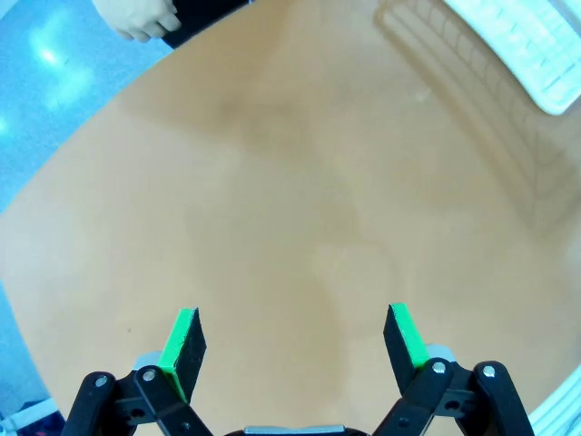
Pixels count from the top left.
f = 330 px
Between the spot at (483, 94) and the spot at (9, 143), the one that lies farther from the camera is the spot at (9, 143).
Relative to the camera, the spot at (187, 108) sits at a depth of 33.6 cm.
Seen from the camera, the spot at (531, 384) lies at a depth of 26.6 cm.
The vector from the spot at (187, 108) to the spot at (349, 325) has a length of 28.1 cm.
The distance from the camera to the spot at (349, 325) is 29.6 cm.
